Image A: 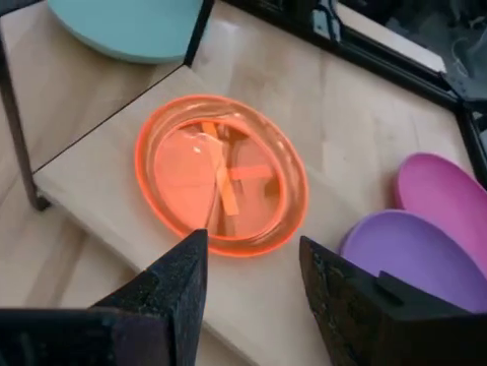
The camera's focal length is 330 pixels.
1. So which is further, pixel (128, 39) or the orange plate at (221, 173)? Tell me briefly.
Pixel (128, 39) lies farther out.
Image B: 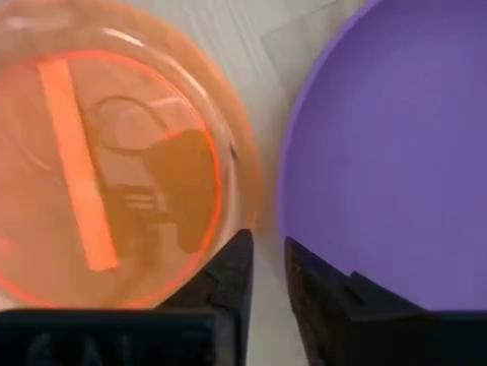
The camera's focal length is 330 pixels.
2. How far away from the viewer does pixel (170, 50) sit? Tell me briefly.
149 millimetres, roughly.
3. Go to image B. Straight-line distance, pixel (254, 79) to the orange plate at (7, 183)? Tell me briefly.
Roughly 125 millimetres in a straight line.
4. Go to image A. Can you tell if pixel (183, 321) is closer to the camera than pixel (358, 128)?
Yes.
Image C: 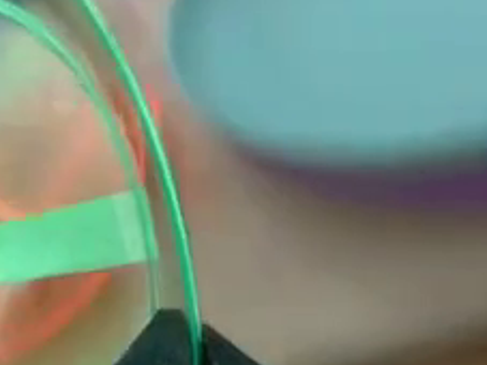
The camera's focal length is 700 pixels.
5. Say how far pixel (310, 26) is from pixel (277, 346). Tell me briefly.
I'd say 115 millimetres.
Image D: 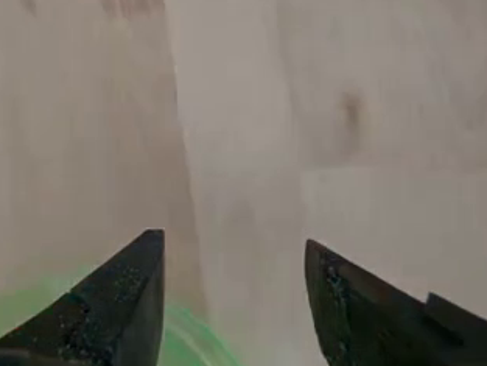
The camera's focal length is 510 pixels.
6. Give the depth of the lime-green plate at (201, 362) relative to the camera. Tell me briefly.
Somewhere near 230 millimetres.
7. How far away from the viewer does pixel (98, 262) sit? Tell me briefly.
It's roughly 224 millimetres from the lens.
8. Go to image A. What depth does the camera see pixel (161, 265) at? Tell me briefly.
Depth: 78 millimetres.
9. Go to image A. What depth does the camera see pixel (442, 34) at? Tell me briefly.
Maybe 3257 millimetres.
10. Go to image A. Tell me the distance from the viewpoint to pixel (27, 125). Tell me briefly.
It's 283 millimetres away.
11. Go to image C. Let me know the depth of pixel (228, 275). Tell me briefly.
Close to 250 millimetres.
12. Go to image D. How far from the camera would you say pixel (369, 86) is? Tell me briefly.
That's 231 millimetres.
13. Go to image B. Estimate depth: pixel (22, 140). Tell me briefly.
Looks like 149 millimetres.
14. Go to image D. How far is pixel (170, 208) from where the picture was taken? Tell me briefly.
I'd estimate 225 millimetres.
